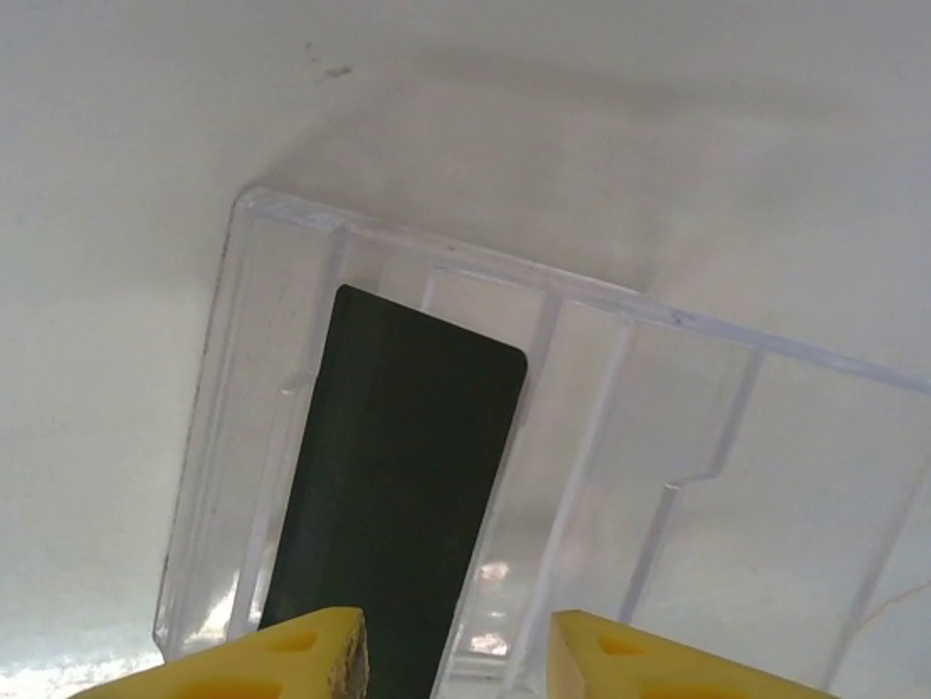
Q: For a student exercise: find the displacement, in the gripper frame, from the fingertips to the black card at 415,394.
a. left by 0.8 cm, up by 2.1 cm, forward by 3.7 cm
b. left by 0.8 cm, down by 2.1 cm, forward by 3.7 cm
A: a. left by 0.8 cm, up by 2.1 cm, forward by 3.7 cm
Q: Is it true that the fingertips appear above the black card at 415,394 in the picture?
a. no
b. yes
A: a. no
